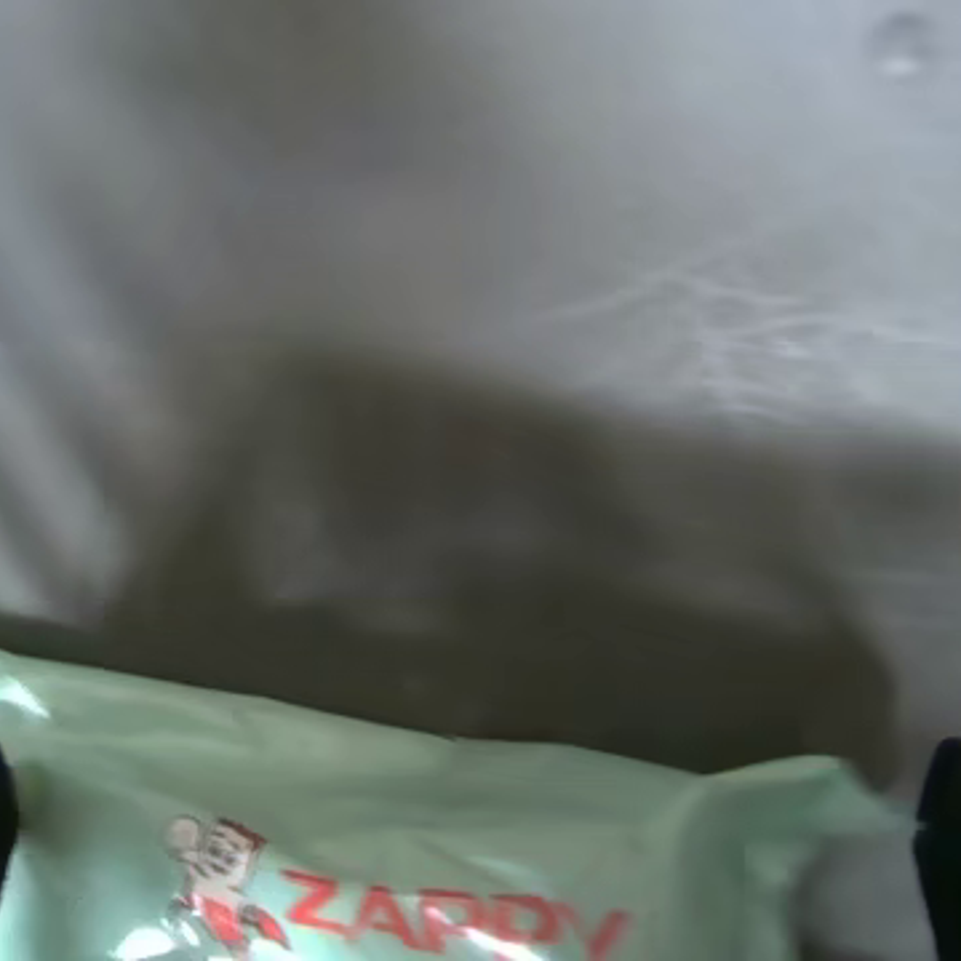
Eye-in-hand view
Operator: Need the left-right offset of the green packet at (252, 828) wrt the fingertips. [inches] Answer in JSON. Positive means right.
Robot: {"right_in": -0.8}
